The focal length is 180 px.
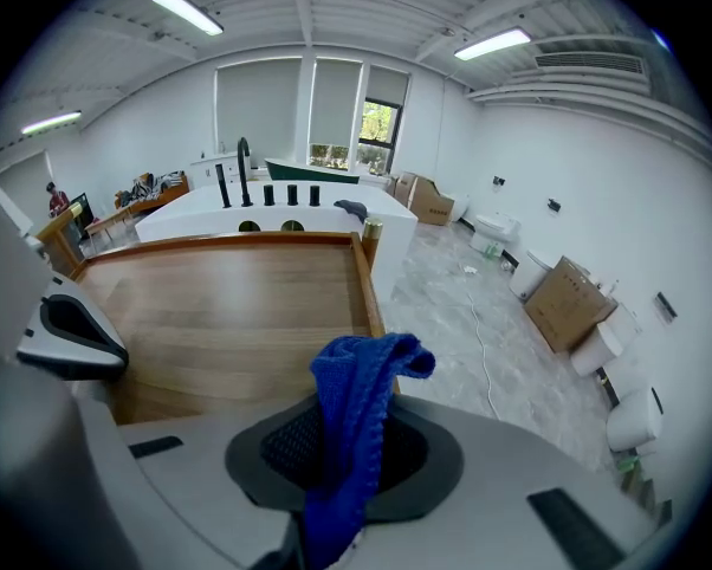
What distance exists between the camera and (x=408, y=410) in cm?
6.7

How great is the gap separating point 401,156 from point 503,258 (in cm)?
266.3

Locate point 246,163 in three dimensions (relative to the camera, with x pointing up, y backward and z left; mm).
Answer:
(2231, -2624, 1923)

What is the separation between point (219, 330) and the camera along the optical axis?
13.9 centimetres

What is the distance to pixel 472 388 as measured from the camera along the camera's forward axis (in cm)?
77.6

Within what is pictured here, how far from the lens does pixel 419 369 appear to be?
92mm

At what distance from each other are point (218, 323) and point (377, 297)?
1.05 meters

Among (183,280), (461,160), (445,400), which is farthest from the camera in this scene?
(461,160)

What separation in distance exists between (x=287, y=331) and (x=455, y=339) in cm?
116.0

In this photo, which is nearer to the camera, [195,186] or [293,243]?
[293,243]

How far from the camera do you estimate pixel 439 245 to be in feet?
7.13

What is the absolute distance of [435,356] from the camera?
0.91 metres

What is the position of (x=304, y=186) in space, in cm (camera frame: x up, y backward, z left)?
(66.7, -110.9, 33.7)

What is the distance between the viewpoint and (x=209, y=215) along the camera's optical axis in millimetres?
662

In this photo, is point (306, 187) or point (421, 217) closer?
point (306, 187)

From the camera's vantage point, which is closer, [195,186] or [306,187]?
[306,187]

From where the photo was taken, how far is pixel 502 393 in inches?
29.72

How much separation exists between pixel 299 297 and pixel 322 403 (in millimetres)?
121

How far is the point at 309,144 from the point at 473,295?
12.240ft

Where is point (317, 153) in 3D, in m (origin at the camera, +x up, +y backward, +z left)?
(2.634, -3.134, 0.730)

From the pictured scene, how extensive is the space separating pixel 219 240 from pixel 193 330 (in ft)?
0.52

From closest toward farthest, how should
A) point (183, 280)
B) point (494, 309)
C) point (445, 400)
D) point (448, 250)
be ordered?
point (183, 280) → point (445, 400) → point (494, 309) → point (448, 250)

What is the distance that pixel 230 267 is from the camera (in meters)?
0.20
